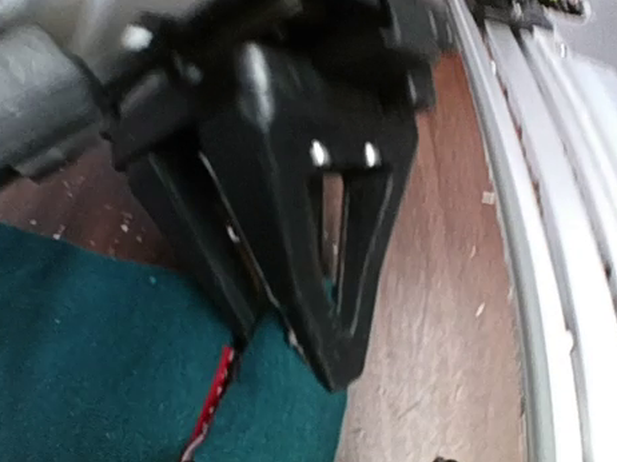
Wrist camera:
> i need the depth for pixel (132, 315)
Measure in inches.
5.5 in
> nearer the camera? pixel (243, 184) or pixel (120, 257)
Pixel (243, 184)
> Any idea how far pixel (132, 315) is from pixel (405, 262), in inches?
3.9 in
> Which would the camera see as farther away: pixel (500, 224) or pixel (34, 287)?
Pixel (500, 224)
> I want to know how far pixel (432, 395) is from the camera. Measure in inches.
5.4 in
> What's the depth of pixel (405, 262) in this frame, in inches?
6.6 in
